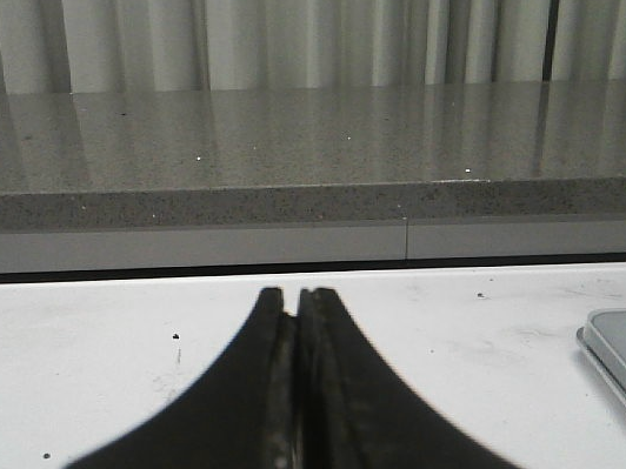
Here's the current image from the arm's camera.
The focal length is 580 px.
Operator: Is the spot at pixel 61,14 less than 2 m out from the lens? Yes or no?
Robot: Yes
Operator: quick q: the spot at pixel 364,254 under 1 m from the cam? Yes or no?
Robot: Yes
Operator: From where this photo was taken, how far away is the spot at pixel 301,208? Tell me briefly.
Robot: Its depth is about 0.573 m.
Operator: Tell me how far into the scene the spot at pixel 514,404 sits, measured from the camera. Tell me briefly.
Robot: It's roughly 0.409 m from the lens.
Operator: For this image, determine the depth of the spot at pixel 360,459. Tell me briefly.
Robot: I'd estimate 0.064 m.
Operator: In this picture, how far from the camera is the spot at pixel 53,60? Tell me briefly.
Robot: About 1.023 m from the camera.
